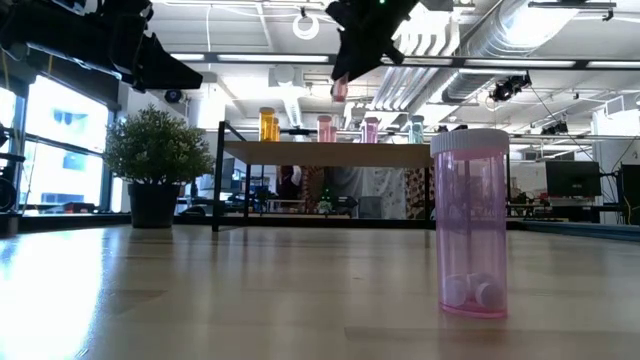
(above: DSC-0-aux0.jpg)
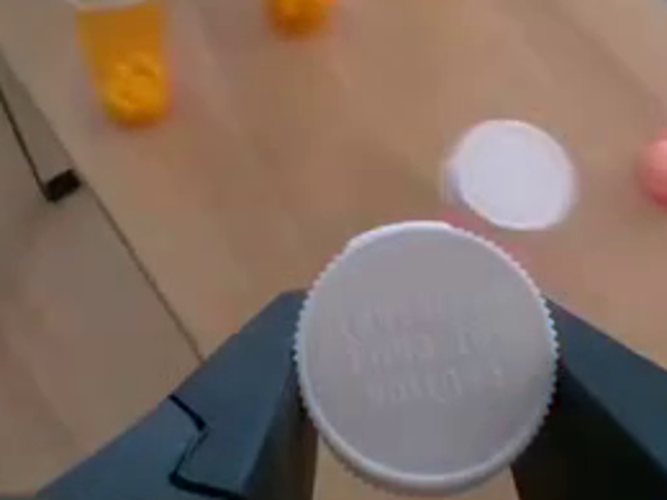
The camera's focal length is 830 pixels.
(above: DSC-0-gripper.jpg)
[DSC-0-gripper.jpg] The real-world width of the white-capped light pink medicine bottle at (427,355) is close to 26 mm.
